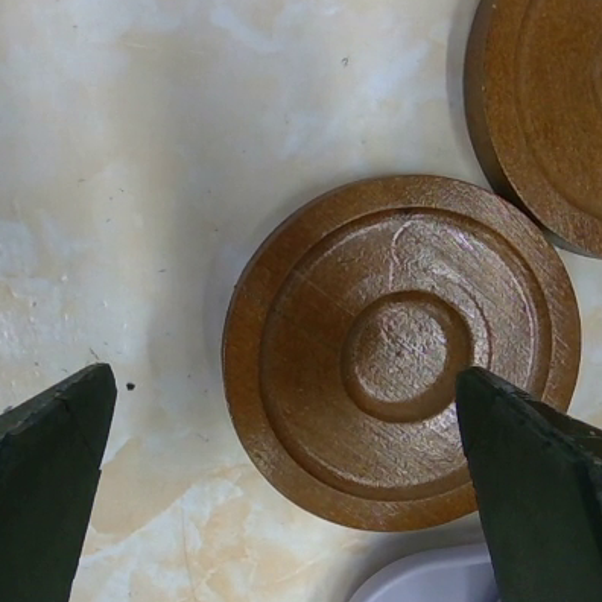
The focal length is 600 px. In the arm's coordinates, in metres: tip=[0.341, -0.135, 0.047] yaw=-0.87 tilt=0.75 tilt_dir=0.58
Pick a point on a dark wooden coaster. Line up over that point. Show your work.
Dark wooden coaster: pixel (403, 351)
Going straight down, the gripper lands at: (277, 362)
Gap right in the picture ≈ 0.039 m
Gap up in the picture ≈ 0.001 m
Picture right, in the arm's axes = (cos(yaw), sin(yaw)) = (cos(-0.87), sin(-0.87)) = (0.645, -0.764)
Picture up, in the arm's axes = (-sin(yaw), cos(yaw)) = (0.764, 0.645)
Move = gap right * picture right + gap up * picture up = 0.039 * (0.645, -0.764) + 0.001 * (0.764, 0.645) = (0.026, -0.029) m
Goal = tip + move = (0.341, -0.135) + (0.026, -0.029) = (0.367, -0.164) m
Distance to move = sqrt(0.026^2 + (-0.029)^2) = 0.039 m
Lined up before the move (within 0.02 m)? 0.039 >= 0.02, so no
